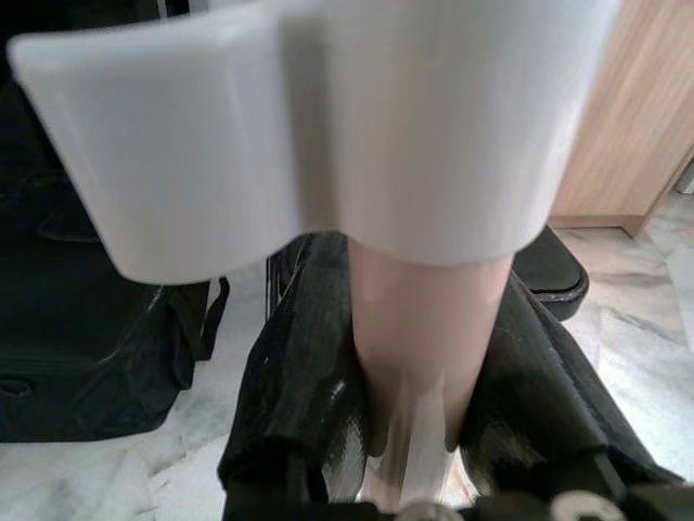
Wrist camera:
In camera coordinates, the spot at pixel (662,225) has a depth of 1167 millimetres.
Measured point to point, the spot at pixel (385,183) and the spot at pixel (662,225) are 1380 millimetres apart.
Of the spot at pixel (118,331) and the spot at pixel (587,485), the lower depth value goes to the spot at pixel (587,485).
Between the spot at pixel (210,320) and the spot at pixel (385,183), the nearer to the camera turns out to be the spot at pixel (385,183).
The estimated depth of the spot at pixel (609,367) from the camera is 911 millimetres.
